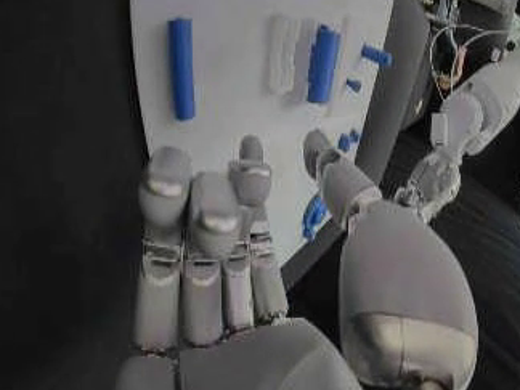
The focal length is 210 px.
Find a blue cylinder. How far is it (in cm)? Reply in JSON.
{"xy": [182, 48], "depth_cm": 10.1}
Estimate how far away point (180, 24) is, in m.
0.09
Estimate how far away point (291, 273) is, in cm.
48.1
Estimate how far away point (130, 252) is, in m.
0.15
